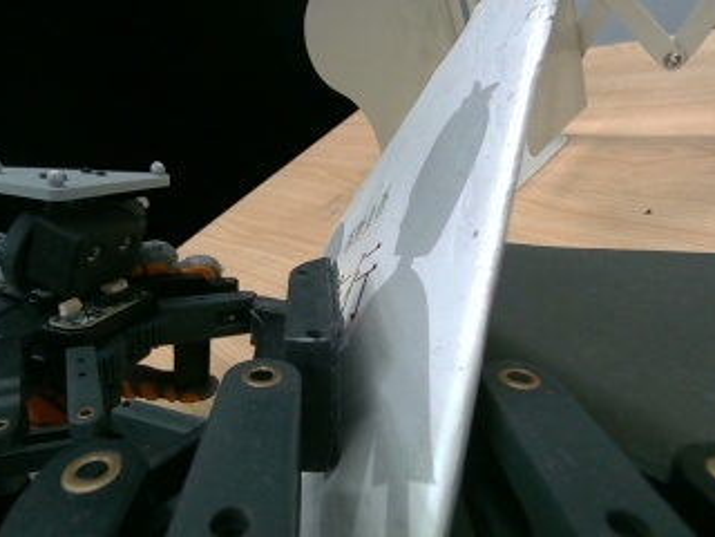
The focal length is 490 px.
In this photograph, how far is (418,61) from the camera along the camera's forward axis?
1.225 feet

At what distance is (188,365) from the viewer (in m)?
0.21

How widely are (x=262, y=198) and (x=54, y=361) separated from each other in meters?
0.39

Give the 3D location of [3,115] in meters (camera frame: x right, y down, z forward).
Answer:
(-0.476, -0.206, 0.613)

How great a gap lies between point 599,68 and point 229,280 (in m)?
0.39

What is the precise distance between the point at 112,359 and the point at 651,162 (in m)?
0.32

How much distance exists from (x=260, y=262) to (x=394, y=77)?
0.19 m

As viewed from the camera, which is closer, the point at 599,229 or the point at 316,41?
the point at 599,229

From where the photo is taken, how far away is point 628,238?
0.27 m

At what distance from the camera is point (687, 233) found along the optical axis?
0.26 metres

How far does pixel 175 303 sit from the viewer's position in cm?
20.8

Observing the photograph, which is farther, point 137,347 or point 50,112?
point 50,112

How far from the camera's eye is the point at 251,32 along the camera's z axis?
771 mm

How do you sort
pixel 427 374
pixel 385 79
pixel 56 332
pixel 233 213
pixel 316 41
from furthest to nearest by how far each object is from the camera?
pixel 233 213
pixel 385 79
pixel 316 41
pixel 56 332
pixel 427 374

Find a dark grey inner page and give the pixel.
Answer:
(631, 336)

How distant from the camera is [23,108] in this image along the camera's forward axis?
0.62 m

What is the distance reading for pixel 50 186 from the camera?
0.16m

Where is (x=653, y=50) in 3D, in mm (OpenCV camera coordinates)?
(179, -132, 308)
